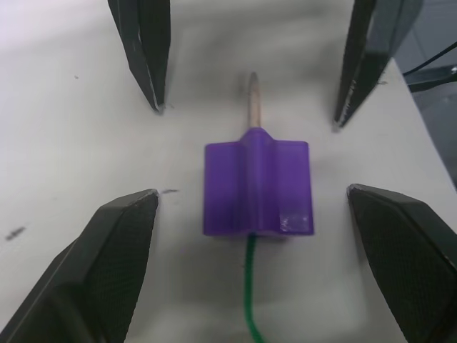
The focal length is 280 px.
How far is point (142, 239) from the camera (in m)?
0.08
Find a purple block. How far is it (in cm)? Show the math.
Position in the image: (258, 180)
Opposite edges: (258, 128), (258, 234)
Apparent size = 234 − 128 = 106 px
Actual size ≈ 3.0 cm
Depth = focal length × actual size ÷ apparent size = 280 × 3.0 ÷ 106 = 7.9 cm
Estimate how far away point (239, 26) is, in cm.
12.9
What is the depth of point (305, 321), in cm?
8.5
